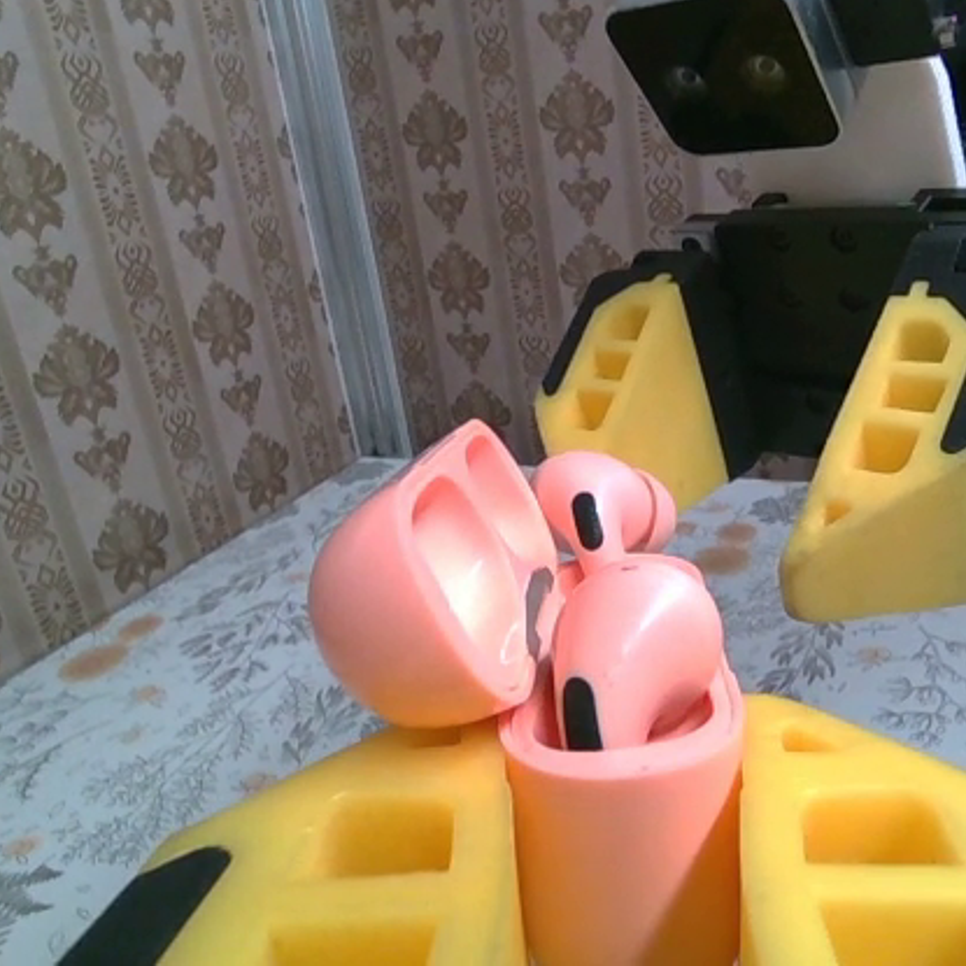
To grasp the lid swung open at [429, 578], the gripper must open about 21 mm.
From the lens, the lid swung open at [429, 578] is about 69 mm away.
